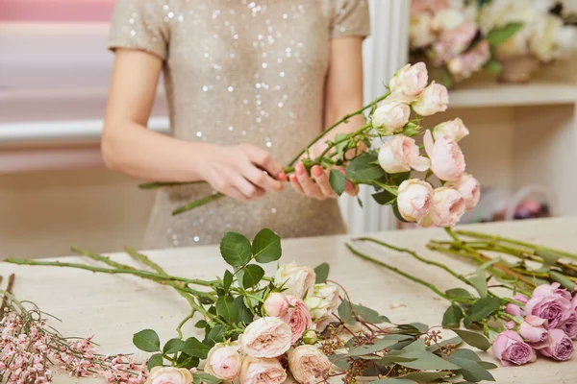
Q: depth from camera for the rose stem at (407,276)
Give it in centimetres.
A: approx. 172.2 cm
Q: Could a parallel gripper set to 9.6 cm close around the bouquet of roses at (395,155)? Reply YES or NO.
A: NO
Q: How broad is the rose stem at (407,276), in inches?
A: approx. 0.3 in
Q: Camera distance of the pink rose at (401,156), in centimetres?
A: approx. 146.6 cm
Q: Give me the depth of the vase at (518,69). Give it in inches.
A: approx. 120.4 in
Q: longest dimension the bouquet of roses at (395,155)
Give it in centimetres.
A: approx. 42.1 cm
